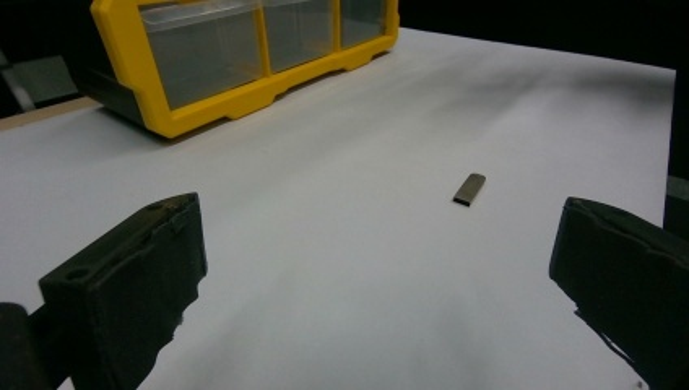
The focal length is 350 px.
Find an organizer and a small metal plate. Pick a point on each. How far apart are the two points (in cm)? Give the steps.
Organizer: at (182, 62), depth ≈ 29.9 cm
Small metal plate: at (470, 189), depth ≈ 25.2 cm
Offset in the image plane ≈ 25.2 cm
Depth offset = 29.9 - 25.2 = 4.7 cm
Straight-line distance = √(offset in the image plane² + depth offset²) = √(25.2² + 4.7²) = 25.6 cm
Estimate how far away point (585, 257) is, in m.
0.078
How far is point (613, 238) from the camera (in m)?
0.072
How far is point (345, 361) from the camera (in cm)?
15.4
